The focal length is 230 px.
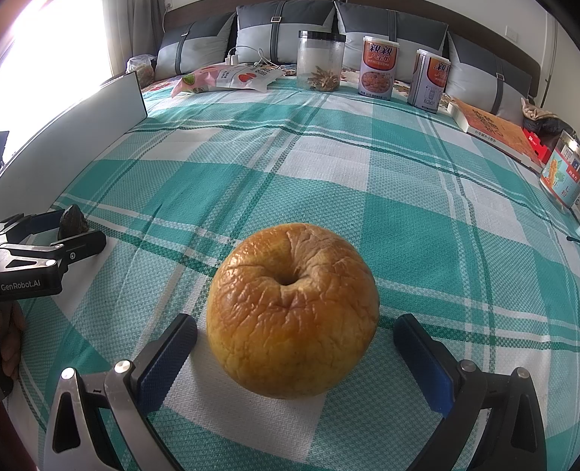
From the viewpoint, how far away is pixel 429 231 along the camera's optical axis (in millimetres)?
143

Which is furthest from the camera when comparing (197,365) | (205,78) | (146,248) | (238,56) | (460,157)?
(238,56)

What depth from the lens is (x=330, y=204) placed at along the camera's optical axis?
0.520ft

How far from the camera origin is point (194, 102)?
347mm

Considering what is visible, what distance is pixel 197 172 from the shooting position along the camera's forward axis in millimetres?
190

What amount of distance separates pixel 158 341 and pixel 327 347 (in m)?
0.067

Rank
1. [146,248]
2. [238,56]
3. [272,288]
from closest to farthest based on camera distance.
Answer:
[272,288]
[146,248]
[238,56]

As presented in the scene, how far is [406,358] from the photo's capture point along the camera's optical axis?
0.085 m

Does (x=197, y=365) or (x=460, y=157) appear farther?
(x=460, y=157)

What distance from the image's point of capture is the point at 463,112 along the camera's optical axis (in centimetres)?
29.4

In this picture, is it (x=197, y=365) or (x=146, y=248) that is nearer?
(x=197, y=365)

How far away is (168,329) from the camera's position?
8.5cm

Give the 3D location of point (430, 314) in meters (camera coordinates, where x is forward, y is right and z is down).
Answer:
(0.105, 0.077, 0.042)

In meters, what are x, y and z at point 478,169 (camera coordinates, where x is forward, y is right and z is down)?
(0.209, 0.232, -0.087)

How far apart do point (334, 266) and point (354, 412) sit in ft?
0.228

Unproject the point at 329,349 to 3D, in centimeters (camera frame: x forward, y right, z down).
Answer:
(6.0, 1.1, 3.3)

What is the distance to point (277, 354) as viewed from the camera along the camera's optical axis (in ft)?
0.193

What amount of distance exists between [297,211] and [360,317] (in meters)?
0.098

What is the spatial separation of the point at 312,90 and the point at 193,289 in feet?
1.259

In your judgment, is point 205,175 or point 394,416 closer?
point 394,416

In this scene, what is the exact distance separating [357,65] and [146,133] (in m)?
1.048

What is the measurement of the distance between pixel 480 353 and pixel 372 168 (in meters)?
0.167

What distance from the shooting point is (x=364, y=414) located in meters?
0.077
